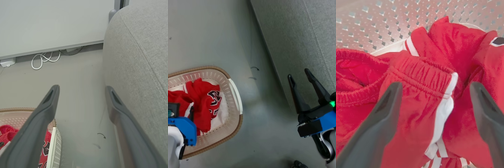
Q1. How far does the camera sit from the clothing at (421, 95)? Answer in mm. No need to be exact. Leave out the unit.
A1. 124

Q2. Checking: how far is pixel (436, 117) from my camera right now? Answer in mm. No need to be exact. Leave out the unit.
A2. 124

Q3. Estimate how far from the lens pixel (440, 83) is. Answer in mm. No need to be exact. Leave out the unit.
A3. 121

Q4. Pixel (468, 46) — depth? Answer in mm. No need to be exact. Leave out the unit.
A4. 214

